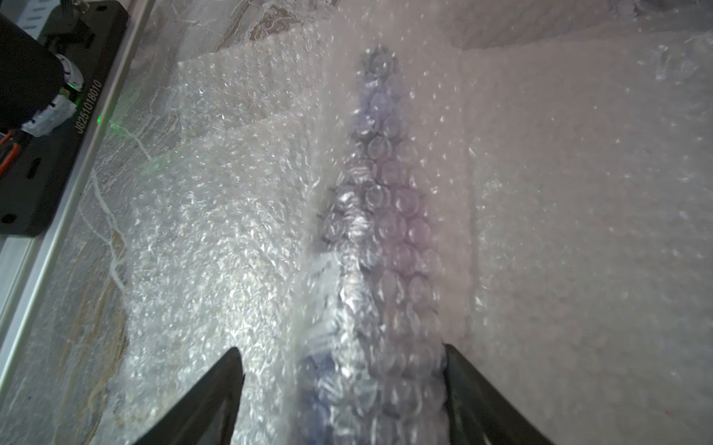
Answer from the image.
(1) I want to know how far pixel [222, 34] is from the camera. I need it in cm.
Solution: Roughly 20.3 cm
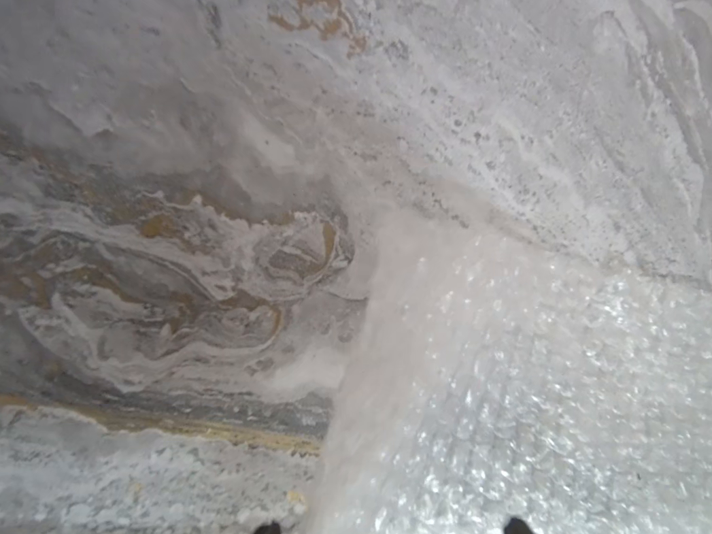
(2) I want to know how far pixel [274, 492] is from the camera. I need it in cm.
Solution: Roughly 13.2 cm
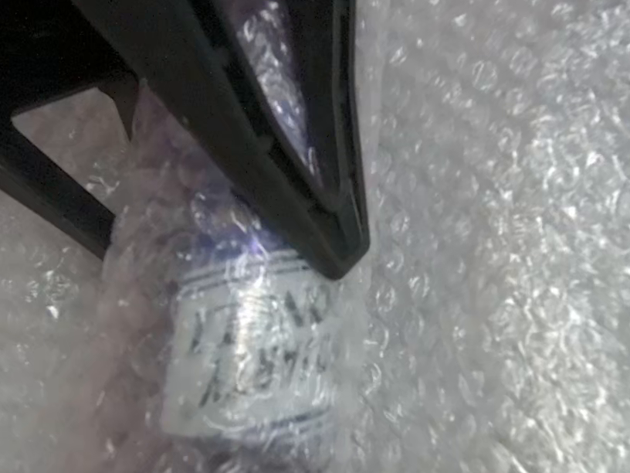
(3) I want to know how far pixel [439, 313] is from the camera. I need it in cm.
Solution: Roughly 14.3 cm
